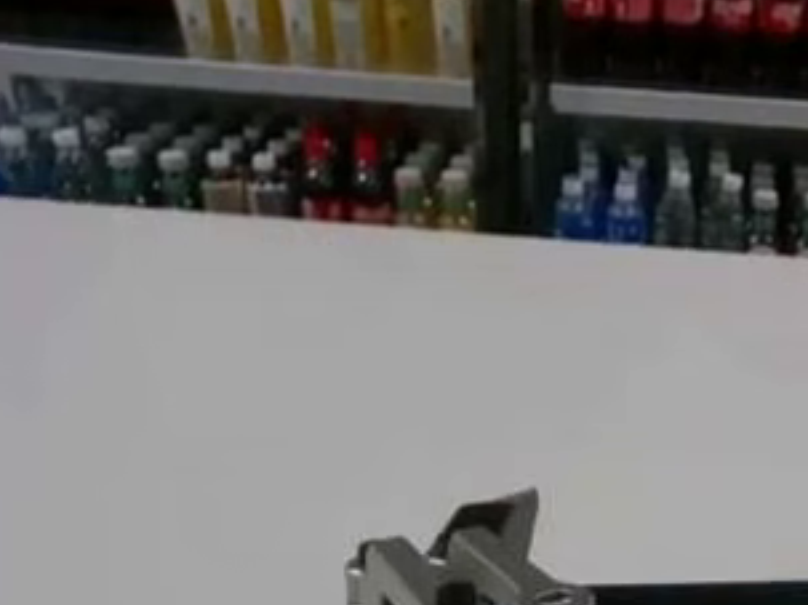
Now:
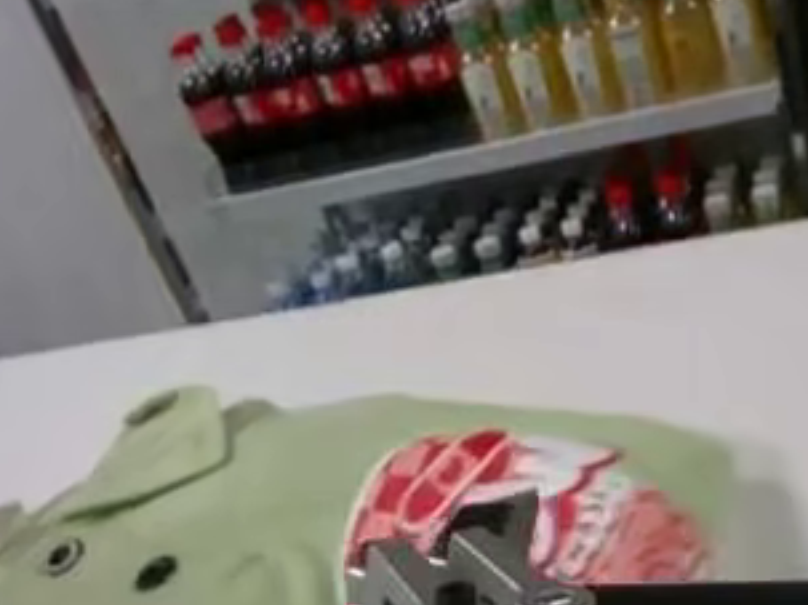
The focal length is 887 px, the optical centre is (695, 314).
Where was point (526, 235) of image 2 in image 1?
[216, 159]
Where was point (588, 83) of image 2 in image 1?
[301, 32]
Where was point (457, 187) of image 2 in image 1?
[162, 90]
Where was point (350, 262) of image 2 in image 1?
[16, 137]
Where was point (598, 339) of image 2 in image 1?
[98, 285]
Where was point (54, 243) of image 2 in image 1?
out of view
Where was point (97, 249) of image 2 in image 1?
out of view
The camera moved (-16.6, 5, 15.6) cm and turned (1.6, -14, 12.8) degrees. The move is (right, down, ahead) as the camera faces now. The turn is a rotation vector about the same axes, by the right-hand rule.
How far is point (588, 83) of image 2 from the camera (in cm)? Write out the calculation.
Same point in image 1: (301, 32)
Lens distortion: small
Corrected for the turn = (301, 32) rotated by (-1.6, 14, -12.8) degrees = (495, 143)
Shift in x = 495 - 588 = -93 px
Pixels from centre = 495 - 695 = -200 px
Depth = (focal length × move right - pixels from centre × move ahead) / shift = (887 × (-16.6) - (-200) × 15.6) / (-93) = (-14724.2 - (-3120)) / (-93) = -11604.2 / (-93) = 124.8 cm
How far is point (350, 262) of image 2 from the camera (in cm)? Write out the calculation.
Same point in image 1: (16, 137)
Lens distortion: too large to triangulate
Depth by eye ≈ 136.7 cm
